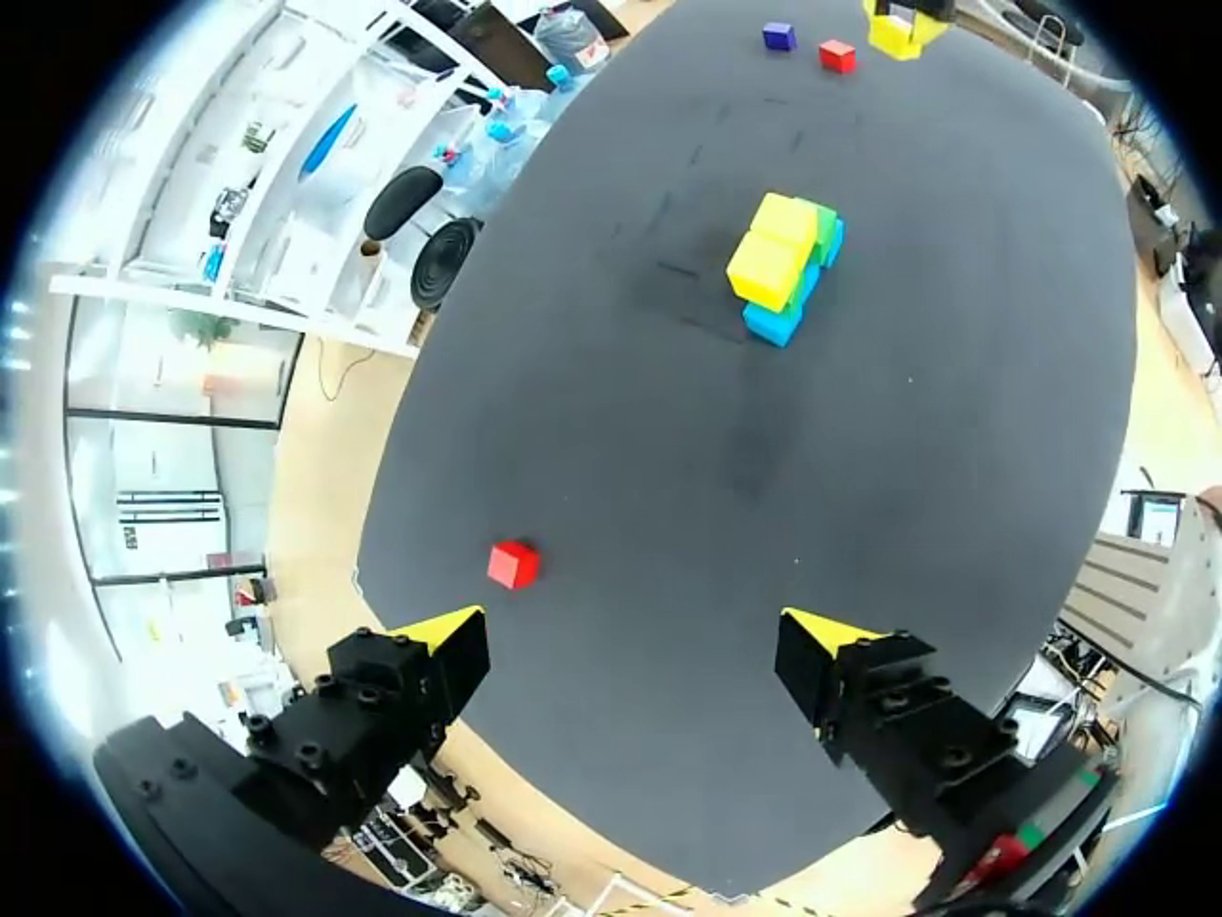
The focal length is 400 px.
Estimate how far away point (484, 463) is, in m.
0.37
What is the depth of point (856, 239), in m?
0.24
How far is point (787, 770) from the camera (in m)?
0.24
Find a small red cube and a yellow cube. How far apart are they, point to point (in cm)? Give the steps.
Small red cube: pixel (516, 562), depth ≈ 31.7 cm
Yellow cube: pixel (766, 266), depth ≈ 18.3 cm
Difference across the image ≈ 24.7 cm
Depth difference = 31.7 − 18.3 = 13.4 cm
Total distance = √(difference across the image² + depth difference²) = √(24.7² + 13.4²) = 28.1 cm
